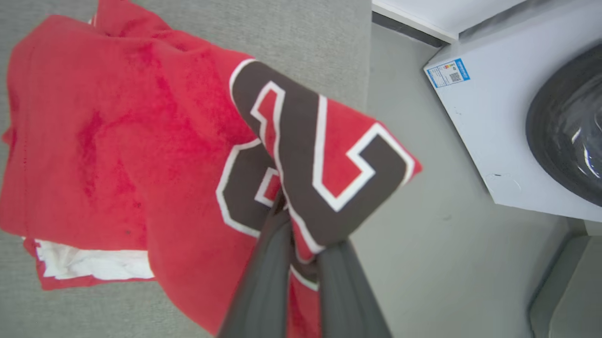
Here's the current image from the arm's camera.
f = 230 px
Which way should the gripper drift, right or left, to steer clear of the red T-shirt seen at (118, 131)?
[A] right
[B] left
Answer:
[A] right
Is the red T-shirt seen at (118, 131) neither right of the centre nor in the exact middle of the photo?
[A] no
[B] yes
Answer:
[B] yes
